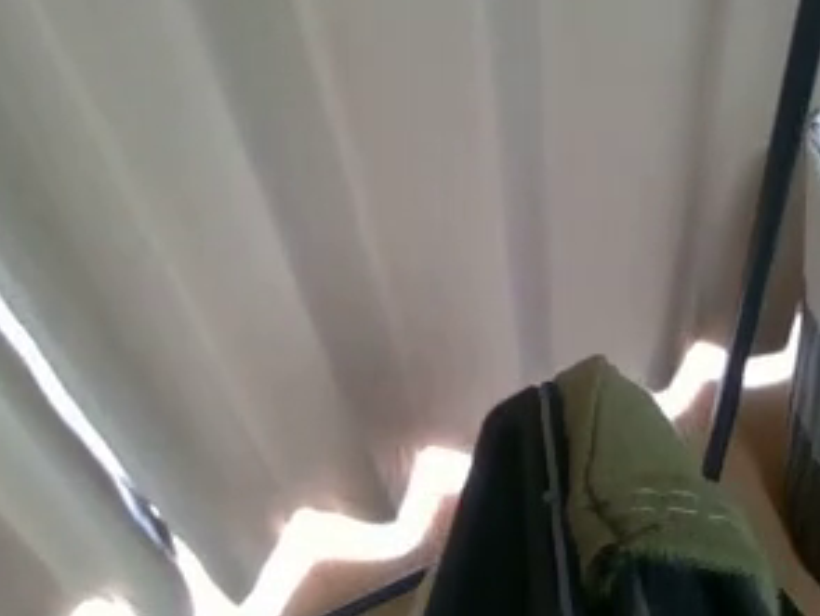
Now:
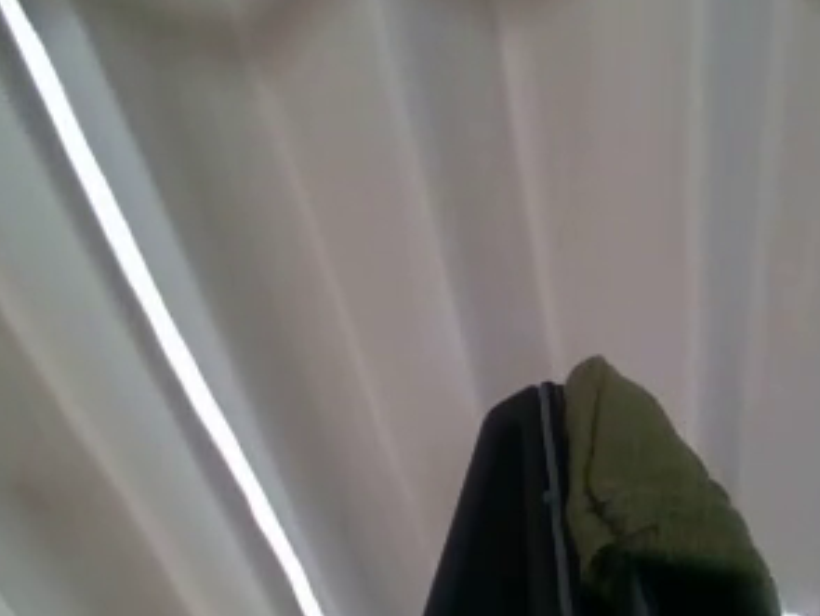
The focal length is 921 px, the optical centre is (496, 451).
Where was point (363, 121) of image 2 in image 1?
out of view
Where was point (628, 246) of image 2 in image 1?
out of view
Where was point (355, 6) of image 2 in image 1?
out of view
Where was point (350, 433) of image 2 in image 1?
[62, 155]
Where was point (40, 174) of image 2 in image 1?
out of view
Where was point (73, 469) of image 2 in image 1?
out of view
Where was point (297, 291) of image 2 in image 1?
out of view
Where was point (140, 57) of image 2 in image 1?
out of view
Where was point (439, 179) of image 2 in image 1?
out of view
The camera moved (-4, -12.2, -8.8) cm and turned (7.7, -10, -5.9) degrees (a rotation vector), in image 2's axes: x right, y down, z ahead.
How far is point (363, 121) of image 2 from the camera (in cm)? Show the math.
Same point in image 1: out of view, so can't triangulate
Depth ≈ 57.3 cm
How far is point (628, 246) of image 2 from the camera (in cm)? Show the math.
Same point in image 1: out of view, so can't triangulate
Depth ≈ 70.3 cm
